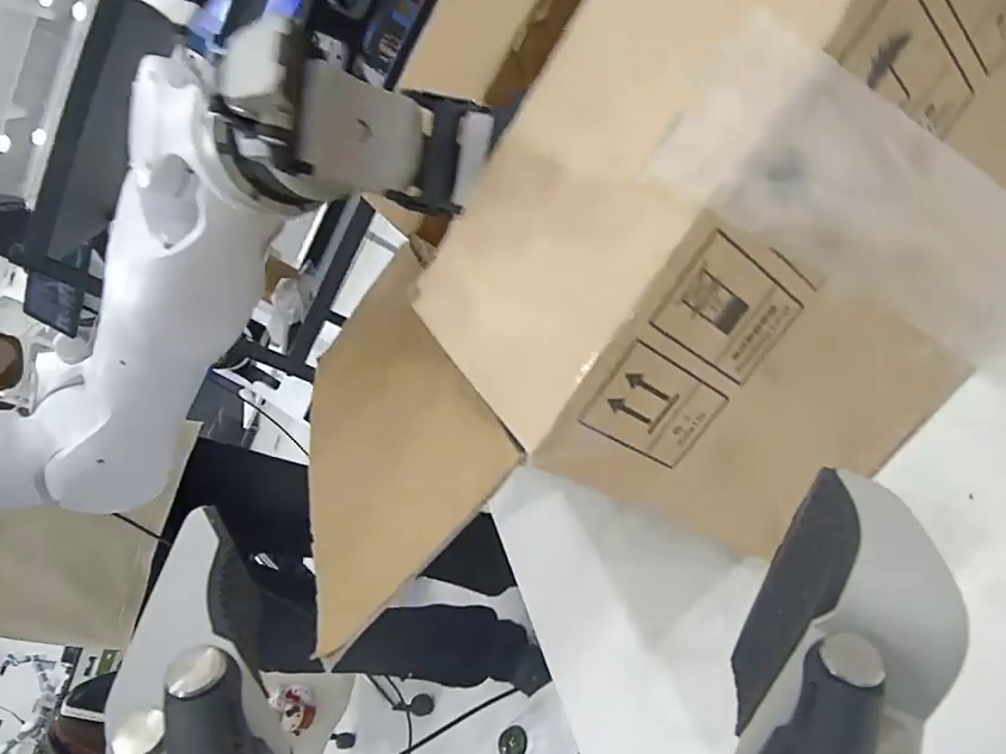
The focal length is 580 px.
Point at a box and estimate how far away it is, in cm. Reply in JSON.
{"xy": [585, 325], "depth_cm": 18.3}
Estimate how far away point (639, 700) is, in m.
0.318
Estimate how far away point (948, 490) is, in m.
0.230
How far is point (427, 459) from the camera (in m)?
0.233
